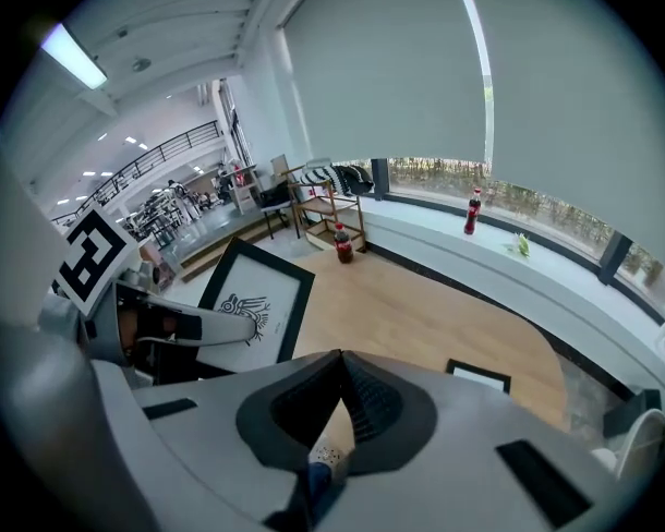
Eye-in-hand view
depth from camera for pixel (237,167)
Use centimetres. About 489.2 centimetres
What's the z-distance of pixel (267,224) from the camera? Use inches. About 94.9 inches
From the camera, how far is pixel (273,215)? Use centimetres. About 265.3 centimetres
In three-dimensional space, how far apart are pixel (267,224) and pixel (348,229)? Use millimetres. About 1458 millimetres
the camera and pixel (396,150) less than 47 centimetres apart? Nope
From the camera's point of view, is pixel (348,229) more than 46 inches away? Yep
